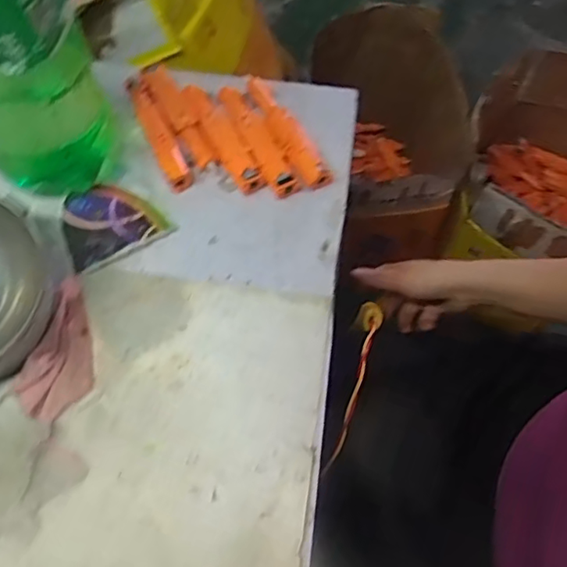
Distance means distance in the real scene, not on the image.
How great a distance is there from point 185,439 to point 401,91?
2.876 ft

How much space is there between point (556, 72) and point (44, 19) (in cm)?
88.9

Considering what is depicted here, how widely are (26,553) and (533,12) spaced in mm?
1611

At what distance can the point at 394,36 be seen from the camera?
1.006m

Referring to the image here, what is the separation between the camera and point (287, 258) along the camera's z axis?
0.470 metres

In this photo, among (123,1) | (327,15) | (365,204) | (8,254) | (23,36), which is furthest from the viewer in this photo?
(327,15)

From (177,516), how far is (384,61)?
891mm

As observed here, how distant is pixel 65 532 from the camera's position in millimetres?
384

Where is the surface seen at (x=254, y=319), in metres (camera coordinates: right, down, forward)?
(-0.023, 0.027, 0.451)

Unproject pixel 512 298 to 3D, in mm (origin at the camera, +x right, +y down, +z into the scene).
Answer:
(207, 14, 528)

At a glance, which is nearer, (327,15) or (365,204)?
(365,204)

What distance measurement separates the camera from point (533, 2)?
1495 millimetres

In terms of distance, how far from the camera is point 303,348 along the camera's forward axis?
0.438 metres

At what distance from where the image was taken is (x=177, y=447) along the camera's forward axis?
1.336ft

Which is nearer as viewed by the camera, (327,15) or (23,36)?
(23,36)

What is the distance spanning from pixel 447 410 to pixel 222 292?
8.90 inches

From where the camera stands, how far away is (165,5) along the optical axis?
56.6cm

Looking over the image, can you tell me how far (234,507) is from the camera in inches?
15.55

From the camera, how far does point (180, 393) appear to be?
422mm

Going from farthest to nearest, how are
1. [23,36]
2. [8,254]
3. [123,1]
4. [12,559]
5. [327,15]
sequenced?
1. [327,15]
2. [123,1]
3. [8,254]
4. [12,559]
5. [23,36]

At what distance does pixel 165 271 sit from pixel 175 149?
0.106m

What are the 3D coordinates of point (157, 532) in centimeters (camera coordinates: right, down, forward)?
(-8.4, 16.5, 38.7)
